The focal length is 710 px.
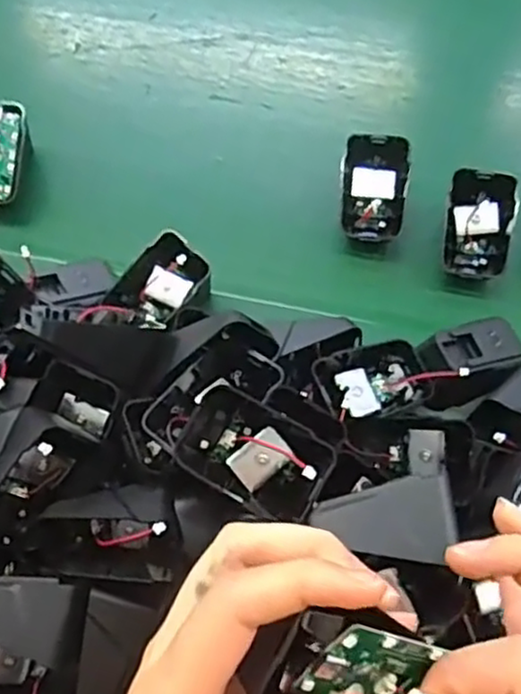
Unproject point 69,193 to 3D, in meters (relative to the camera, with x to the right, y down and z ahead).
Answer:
(-0.141, -0.113, 0.536)

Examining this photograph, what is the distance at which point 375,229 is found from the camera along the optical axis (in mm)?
480

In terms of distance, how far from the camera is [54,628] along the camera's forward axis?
1.098ft

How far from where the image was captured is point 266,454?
13.24 inches

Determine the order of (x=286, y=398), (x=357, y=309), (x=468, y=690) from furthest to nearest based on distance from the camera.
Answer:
(x=357, y=309)
(x=286, y=398)
(x=468, y=690)

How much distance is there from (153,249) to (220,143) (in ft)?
0.427

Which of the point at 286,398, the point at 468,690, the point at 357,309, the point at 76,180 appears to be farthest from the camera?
the point at 76,180

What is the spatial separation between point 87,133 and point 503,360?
35.1 centimetres

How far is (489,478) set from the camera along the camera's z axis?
0.345m

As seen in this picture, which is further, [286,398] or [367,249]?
[367,249]

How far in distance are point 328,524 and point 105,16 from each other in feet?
1.548

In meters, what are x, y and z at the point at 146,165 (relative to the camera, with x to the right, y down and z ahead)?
(-0.084, -0.135, 0.536)

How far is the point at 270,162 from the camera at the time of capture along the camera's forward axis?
20.28 inches

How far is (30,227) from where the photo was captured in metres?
0.521

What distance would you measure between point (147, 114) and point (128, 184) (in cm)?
6.1

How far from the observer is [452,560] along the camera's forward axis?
234 mm

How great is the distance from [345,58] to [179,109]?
0.135 m

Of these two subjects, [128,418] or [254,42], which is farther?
[254,42]

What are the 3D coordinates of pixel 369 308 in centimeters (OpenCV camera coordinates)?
(7.4, -2.6, 48.2)

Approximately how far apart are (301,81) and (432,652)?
0.454 m

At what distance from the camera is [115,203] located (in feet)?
1.733

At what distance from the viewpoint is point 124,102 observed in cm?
55.6

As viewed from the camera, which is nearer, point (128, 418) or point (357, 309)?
point (128, 418)
